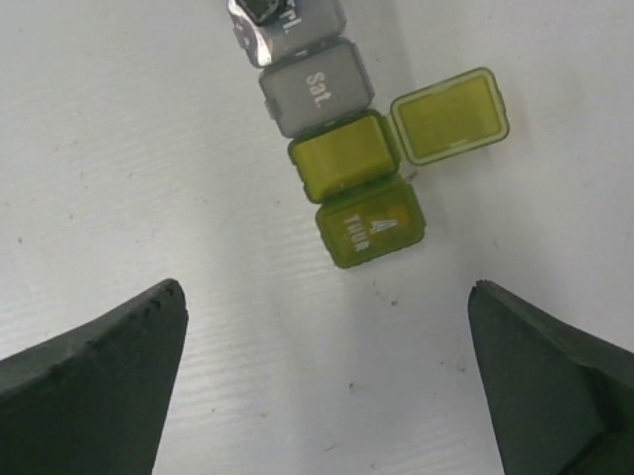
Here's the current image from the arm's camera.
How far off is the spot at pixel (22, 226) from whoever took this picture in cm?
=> 27.1 centimetres
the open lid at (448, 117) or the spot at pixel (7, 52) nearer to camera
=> the open lid at (448, 117)
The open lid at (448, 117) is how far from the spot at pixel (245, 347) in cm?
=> 13.9 centimetres
